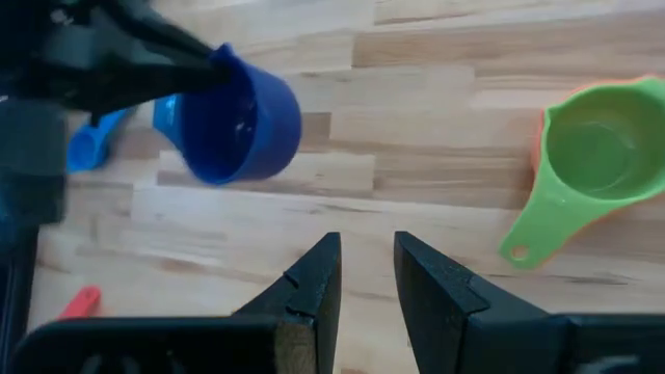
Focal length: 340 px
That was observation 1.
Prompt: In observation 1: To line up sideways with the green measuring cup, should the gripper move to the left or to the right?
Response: right

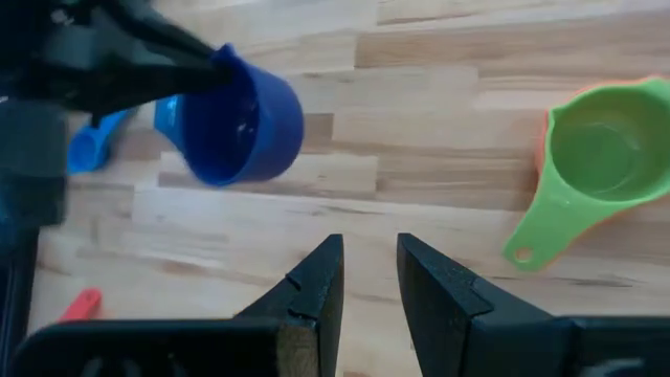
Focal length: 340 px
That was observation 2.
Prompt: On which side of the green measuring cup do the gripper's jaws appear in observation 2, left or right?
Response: left

